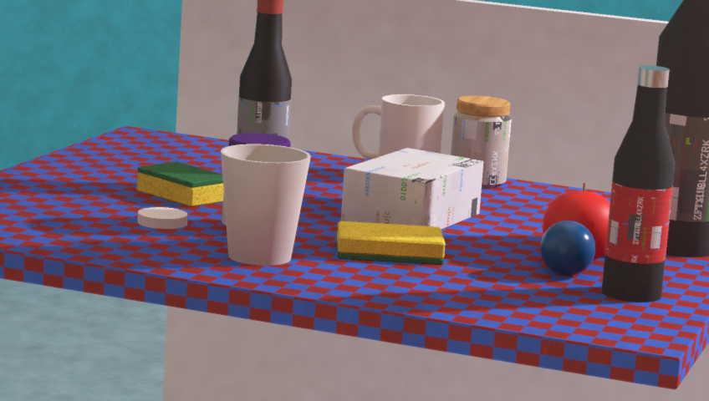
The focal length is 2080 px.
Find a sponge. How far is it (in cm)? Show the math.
Location: (390, 242)
Endpoints: (337, 239), (444, 246)
Size in the image = √((444 − 337)² + (246 − 239)²) = 107 px
Physical size ≈ 11.2 cm
Depth = focal length × physical size / size in the image = 2080 × 11.2 / 107 = 217.7 cm
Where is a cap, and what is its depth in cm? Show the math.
Location: (162, 218)
Endpoints: (137, 218), (187, 218)
Size in the image = 187 − 137 = 50 px
Physical size ≈ 5.4 cm
Depth = focal length × physical size / size in the image = 2080 × 5.4 / 50 = 224.6 cm
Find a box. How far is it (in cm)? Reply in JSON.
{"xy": [412, 189], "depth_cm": 226.4}
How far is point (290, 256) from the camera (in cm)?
213.6
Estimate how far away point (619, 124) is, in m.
2.75
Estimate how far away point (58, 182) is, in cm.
241.8
